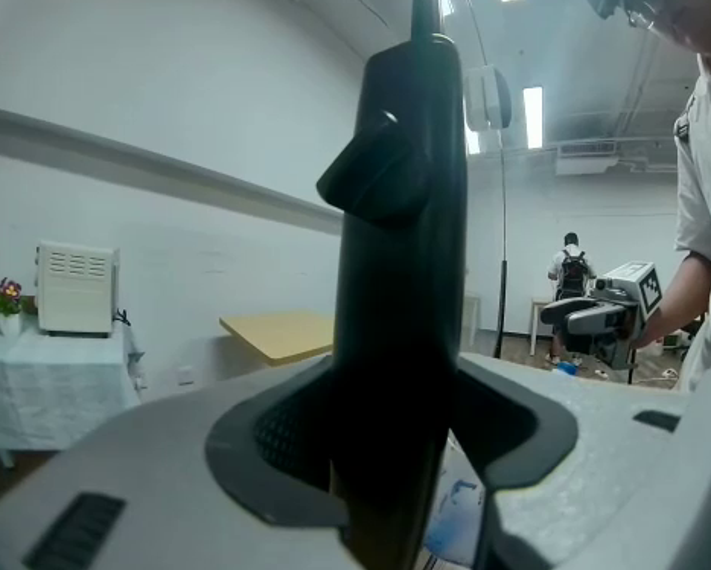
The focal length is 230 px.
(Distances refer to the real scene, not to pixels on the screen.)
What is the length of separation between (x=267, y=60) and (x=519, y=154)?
3.93 m

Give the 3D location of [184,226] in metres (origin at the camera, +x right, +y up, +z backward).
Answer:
(-0.932, 0.280, -1.100)

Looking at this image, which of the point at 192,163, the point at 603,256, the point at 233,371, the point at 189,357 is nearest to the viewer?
the point at 192,163

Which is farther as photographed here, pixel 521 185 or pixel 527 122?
pixel 521 185

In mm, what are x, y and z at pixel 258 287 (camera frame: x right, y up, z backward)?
(-645, -26, -1509)

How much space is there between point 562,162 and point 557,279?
1.96 m

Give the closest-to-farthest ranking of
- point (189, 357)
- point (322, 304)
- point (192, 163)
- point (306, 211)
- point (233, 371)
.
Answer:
point (192, 163) → point (189, 357) → point (233, 371) → point (306, 211) → point (322, 304)

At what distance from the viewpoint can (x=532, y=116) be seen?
5.295 ft

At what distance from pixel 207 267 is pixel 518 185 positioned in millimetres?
4705

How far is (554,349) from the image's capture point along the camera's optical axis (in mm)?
2271

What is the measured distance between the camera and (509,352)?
9.270 feet

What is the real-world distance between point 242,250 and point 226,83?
102.1cm

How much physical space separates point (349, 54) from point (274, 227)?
1.81 metres

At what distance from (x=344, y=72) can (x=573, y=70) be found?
2.60 meters

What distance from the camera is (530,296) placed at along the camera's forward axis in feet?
11.01

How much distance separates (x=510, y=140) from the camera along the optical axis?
278.9cm

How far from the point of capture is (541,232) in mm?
3176

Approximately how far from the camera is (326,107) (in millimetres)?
1529

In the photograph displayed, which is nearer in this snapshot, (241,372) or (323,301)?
(241,372)

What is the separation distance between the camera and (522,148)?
2.71 m

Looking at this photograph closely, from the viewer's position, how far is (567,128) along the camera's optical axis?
210.0 centimetres

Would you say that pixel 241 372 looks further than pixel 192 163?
Yes

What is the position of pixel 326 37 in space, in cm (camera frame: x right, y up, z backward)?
(-34.2, 208.4, -130.6)
